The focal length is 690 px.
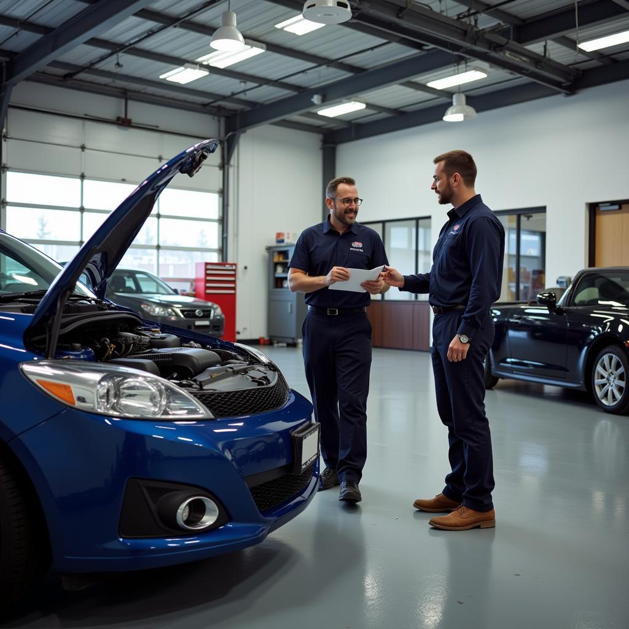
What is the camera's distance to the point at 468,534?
9.45 feet

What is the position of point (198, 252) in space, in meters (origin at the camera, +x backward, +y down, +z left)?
(-13.27, -1.21, 2.25)

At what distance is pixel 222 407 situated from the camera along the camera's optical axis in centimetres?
218

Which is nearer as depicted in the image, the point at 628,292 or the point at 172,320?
the point at 628,292

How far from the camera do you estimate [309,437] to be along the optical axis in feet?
7.97

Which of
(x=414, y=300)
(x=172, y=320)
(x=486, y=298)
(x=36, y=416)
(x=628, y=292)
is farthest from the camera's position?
(x=414, y=300)

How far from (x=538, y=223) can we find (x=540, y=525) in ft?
29.4

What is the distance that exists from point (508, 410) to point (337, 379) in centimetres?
319

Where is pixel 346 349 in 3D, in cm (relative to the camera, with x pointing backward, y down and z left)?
(-338, 17, -16)

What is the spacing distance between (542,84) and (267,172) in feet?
18.5

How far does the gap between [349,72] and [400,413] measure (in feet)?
23.5

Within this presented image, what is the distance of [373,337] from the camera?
14125 mm

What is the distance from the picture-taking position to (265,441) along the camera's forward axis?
2164 mm

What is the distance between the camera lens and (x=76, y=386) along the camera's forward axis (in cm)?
190

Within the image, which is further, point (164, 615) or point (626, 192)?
point (626, 192)

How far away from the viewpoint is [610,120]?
10133 mm

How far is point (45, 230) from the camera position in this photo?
11.3 meters

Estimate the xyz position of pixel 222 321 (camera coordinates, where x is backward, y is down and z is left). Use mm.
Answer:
(-10359, 107, 1388)

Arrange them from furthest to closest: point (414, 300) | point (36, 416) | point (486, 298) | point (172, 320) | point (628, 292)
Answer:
1. point (414, 300)
2. point (172, 320)
3. point (628, 292)
4. point (486, 298)
5. point (36, 416)

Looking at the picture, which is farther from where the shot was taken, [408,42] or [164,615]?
[408,42]

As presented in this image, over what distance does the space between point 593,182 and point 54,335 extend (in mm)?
9850

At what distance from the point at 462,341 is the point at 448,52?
7.62 meters

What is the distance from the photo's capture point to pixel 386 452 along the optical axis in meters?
4.32
